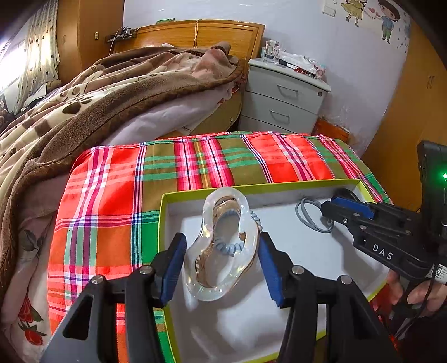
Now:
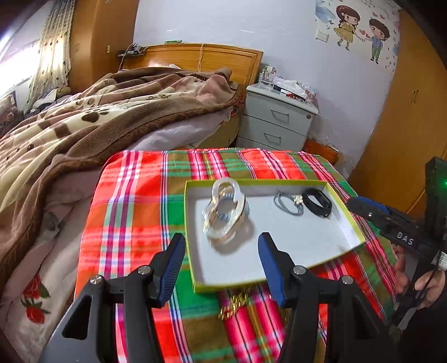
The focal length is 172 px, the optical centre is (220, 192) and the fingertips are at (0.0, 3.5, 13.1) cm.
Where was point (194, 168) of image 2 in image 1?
[181, 165]
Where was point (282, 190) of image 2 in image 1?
[307, 194]
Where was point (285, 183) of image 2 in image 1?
[311, 185]
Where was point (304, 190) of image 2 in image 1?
[334, 192]
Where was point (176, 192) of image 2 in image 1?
[153, 208]
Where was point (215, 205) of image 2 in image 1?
[208, 241]
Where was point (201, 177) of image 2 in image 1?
[190, 179]
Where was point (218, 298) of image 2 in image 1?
out of view
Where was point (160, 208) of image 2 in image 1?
[131, 233]
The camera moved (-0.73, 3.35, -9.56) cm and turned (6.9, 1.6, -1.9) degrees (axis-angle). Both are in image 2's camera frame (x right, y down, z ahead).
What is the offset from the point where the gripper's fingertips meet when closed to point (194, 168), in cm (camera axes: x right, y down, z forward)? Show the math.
In image 1: (181, 165)
Lens distortion: small
Without the rotation = (181, 165) rotated by (-6.9, -1.6, 1.9) degrees = (177, 184)
Shift in x = 177 − 194 = -17 px
Pixels from centre = 177 − 220 = -43 px
Depth = (focal length × move right − pixels from centre × move ahead) ÷ shift = (172 × (-0.73) − (-43) × (-9.56)) ÷ (-17) = (-125.56 − 411.08) ÷ (-17) = -536.64 ÷ (-17) = 31.6 cm
Right of the camera ≈ -5.0 cm
Down from the camera ≈ -4.4 cm
Offset = (right, down, depth) − fingertips = (-5.0, -4.4, 31.6) − (0.0, 3.5, 13.1) = (-5.0, -7.9, 18.5) cm
Would closing now pinch that exact spot? no
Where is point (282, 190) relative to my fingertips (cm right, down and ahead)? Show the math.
In image 1: (307, 194)
Lens distortion: small
Without the rotation = (307, 194) rotated by (-6.9, -1.6, 1.9) degrees = (301, 217)
Shift in y = 217 − 190 = 27 px
Pixels from centre = 217 − 192 = 25 px
Depth = (focal length × move down − pixels from centre × move ahead) ÷ shift = (172 × 3.35 − 25 × (-9.56)) ÷ 27 = (576.2 − (-239)) ÷ 27 = 815.2 ÷ 27 = 30.2 cm
Right of the camera ≈ 11.2 cm
Down from the camera ≈ -0.3 cm
Offset = (right, down, depth) − fingertips = (11.2, -0.3, 30.2) − (0.0, 3.5, 13.1) = (11.2, -3.8, 17.1) cm
Would closing now pinch that exact spot? no
